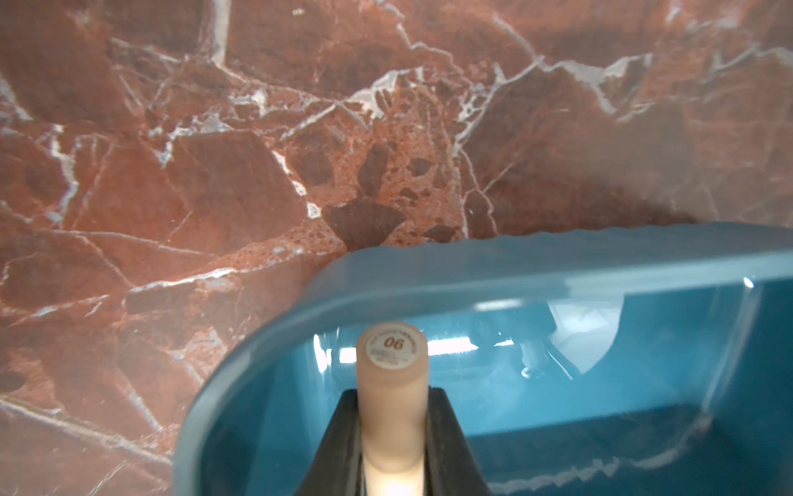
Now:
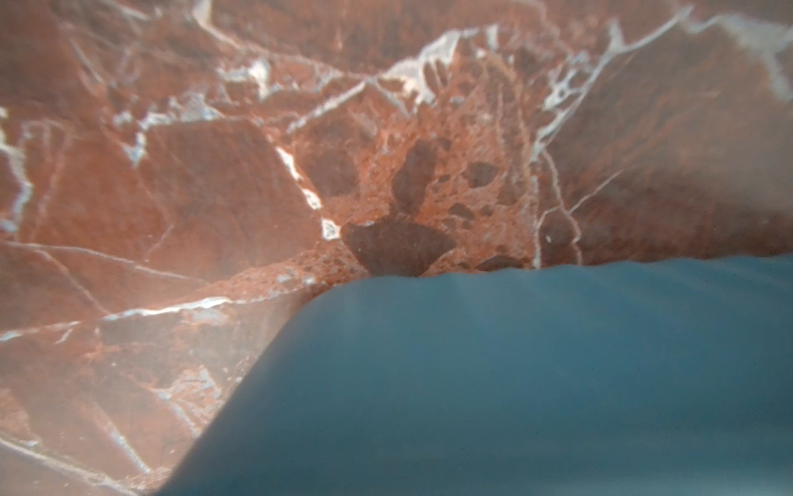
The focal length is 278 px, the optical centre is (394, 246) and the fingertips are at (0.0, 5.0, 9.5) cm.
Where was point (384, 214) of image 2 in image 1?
[353, 197]
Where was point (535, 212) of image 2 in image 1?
[460, 192]
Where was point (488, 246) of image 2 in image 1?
[429, 219]
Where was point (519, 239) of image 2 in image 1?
[451, 213]
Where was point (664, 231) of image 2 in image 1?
[549, 203]
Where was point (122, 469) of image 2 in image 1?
[138, 429]
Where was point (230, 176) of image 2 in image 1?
[237, 173]
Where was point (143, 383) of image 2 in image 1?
[160, 346]
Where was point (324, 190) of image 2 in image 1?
[308, 181]
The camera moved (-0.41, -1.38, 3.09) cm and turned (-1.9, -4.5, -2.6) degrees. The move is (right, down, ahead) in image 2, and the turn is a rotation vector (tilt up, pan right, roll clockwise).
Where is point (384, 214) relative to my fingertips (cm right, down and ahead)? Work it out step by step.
In image 1: (353, 197)
Lens distortion: small
Without the rotation = (353, 197) rotated by (1.9, 4.5, 2.6) degrees = (377, 187)
Parallax in y = 187 - 214 = -27 px
Pixels from centre = 187 - 246 = -59 px
Depth = (focal length × move down - pixels from centre × move ahead) / parallax = (278 × (-1.38) - (-59) × 3.09) / (-27) = (-383.64 - (-182.31)) / (-27) = -201.33 / (-27) = 7.5 cm
Right of the camera = (x - centre x) × depth / focal length = (384 - 394) × 7.5 / 278 = -0.3 cm
Down from the camera = (y - centre y) × depth / focal length = (214 - 246) × 7.5 / 278 = -0.9 cm
From the fingertips = (right, down, depth) - fingertips = (-0.3, -0.9, 7.5) - (0.0, 5.0, 9.5) = (-0.3, -5.9, -2.0) cm
Between the fingers? no
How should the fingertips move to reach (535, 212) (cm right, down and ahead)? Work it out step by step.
In image 1: (460, 192)
Lens distortion: small
Without the rotation = (460, 192) rotated by (1.9, 4.5, 2.6) degrees = (487, 185)
Parallax in x = 487 - 535 = -48 px
Pixels from centre = 487 - 394 = 93 px
Depth = (focal length × move right - pixels from centre × move ahead) / parallax = (278 × (-0.41) - 93 × 3.09) / (-48) = (-113.98 - 287.37) / (-48) = -401.35 / (-48) = 8.4 cm
Right of the camera = (x - centre x) × depth / focal length = (535 - 394) × 8.4 / 278 = 4.3 cm
Down from the camera = (y - centre y) × depth / focal length = (212 - 246) × 8.4 / 278 = -1.0 cm
From the fingertips = (right, down, depth) - fingertips = (4.3, -1.0, 8.4) - (0.0, 5.0, 9.5) = (4.3, -6.0, -1.1) cm
Between the fingers? no
